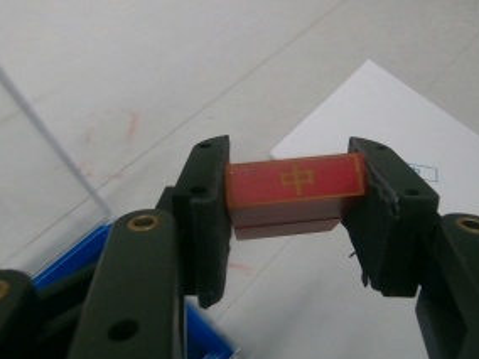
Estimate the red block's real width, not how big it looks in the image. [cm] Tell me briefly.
3.5 centimeters, roughly.
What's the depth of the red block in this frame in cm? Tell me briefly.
Looks like 9.1 centimeters.
